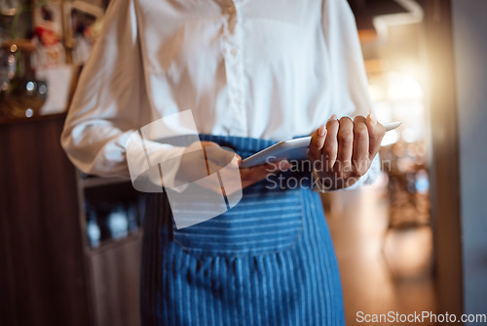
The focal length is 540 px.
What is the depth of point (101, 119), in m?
0.982
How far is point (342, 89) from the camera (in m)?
0.984
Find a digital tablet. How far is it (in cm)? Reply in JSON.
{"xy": [291, 150], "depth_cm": 76.8}
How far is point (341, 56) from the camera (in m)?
0.978
